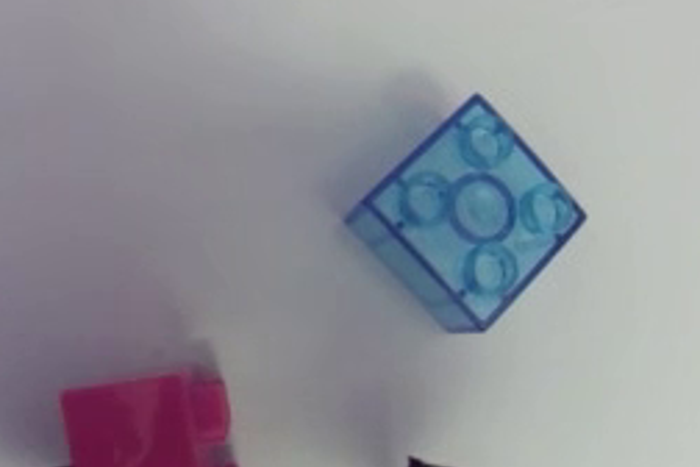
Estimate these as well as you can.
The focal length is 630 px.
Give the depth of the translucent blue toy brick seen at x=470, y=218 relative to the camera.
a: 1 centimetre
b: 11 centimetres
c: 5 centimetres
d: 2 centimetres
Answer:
b
